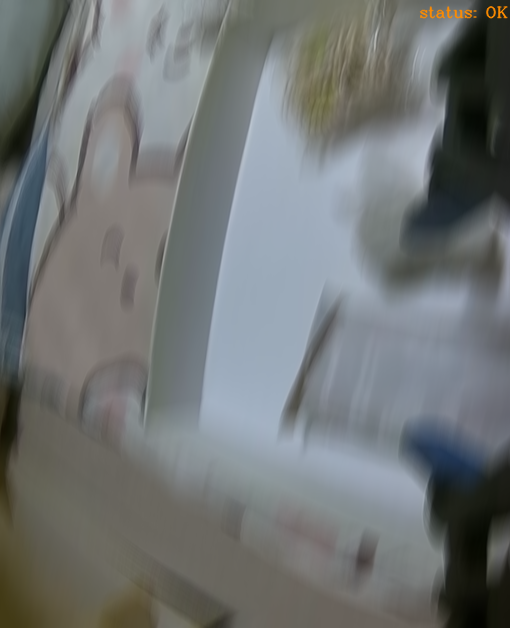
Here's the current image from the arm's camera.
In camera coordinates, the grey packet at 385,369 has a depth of 20.4 cm.
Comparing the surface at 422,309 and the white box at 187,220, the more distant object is the white box at 187,220.
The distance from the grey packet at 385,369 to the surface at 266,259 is 11.9 cm.
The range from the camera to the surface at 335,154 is 25.5 cm.
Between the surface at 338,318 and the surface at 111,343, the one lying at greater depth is the surface at 111,343.
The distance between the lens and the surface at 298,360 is 26.5 cm.
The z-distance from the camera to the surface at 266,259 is 28.5 cm.
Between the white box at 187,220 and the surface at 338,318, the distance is 12.6 cm.
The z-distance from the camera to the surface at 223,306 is 30.6 cm.
